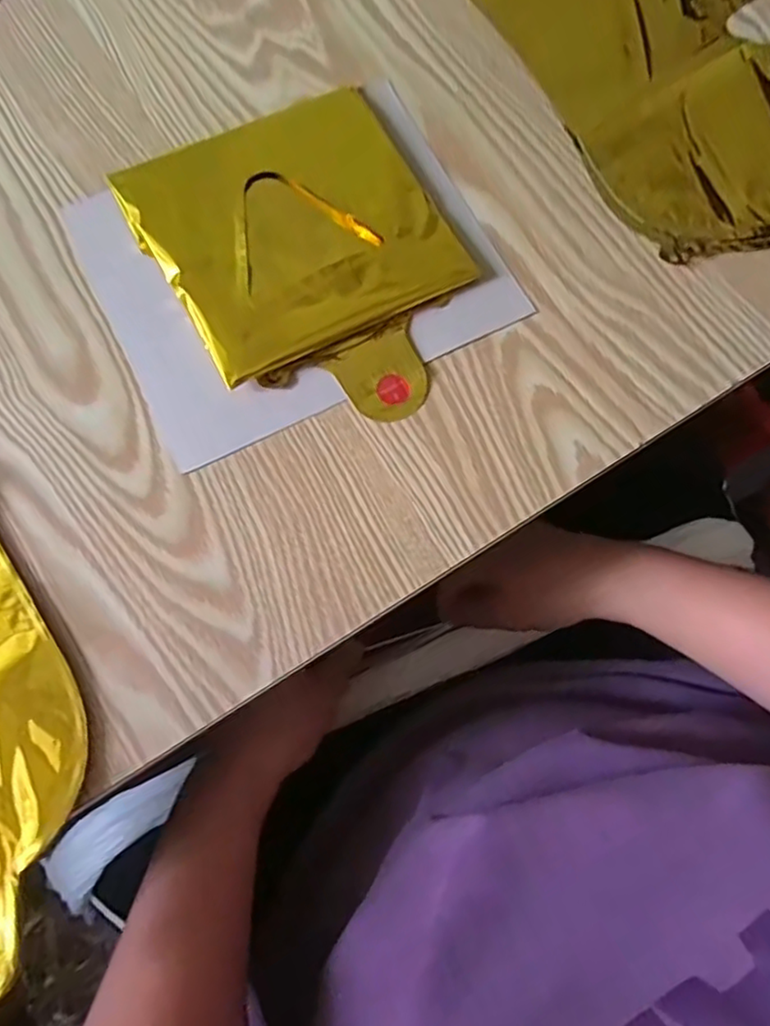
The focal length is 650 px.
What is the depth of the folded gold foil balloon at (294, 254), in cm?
32.9
